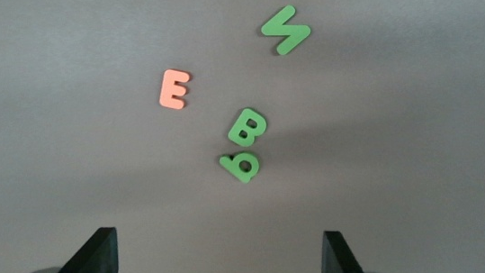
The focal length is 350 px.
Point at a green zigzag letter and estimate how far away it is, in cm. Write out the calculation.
Location: (276, 28)
Edge pixels: (274, 16), (297, 44)
Apparent span = √((297 − 274)² + (44 − 16)²) = 36 px
Real span ≈ 3.0 cm
Distance from the camera = focal length × real span / apparent span = 350 × 3.0 / 36 = 29.2 cm
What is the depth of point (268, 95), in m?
0.301
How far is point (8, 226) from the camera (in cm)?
32.4
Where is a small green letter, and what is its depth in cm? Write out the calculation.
Location: (242, 165)
Edge pixels: (232, 154), (254, 176)
Apparent span = √((254 − 232)² + (176 − 154)²) = 31 px
Real span ≈ 2.7 cm
Distance from the camera = focal length × real span / apparent span = 350 × 2.7 / 31 = 30.5 cm
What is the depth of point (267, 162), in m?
0.314
